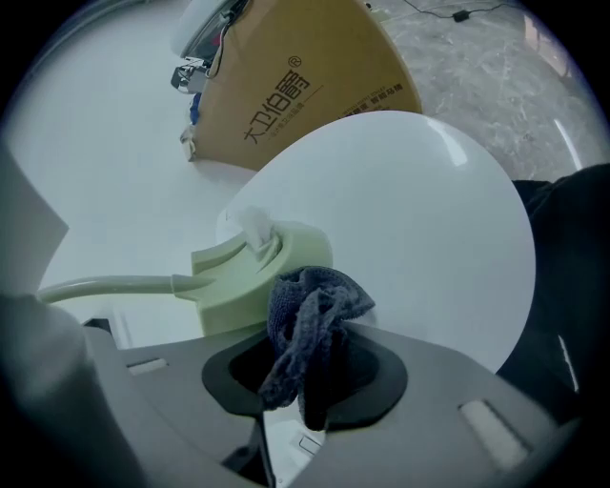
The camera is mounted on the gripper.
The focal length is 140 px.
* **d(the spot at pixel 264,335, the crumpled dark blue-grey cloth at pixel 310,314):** 0.03m
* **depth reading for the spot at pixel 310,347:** 0.07m
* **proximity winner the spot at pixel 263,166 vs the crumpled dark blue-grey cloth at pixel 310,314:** The crumpled dark blue-grey cloth at pixel 310,314
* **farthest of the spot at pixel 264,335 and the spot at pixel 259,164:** The spot at pixel 259,164
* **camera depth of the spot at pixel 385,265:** 0.11m
